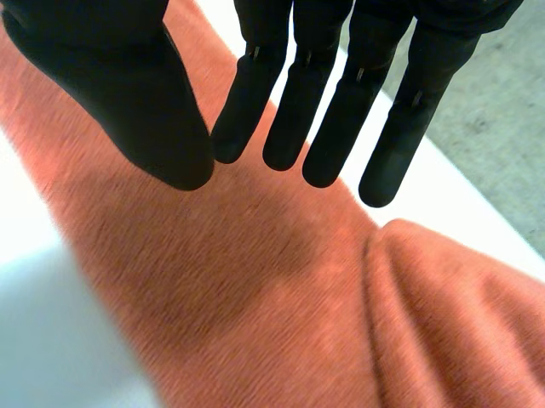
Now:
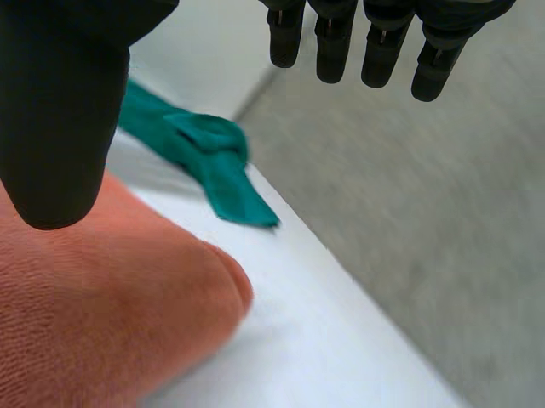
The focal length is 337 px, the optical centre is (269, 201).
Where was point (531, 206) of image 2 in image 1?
out of view
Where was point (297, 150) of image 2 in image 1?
out of view
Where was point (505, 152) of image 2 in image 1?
out of view
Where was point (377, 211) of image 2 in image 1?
out of view
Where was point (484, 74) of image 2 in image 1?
out of view
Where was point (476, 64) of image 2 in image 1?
out of view
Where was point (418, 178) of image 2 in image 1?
out of view
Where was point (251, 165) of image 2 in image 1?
out of view
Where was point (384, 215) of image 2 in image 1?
out of view
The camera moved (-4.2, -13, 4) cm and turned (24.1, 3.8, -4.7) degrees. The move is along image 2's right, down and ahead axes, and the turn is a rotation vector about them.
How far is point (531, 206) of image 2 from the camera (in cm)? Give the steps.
Match in image 1: out of view, so can't triangulate
Depth ~ 54.1 cm
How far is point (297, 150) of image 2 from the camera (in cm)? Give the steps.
Match in image 1: out of view, so can't triangulate
Depth ~ 80.3 cm
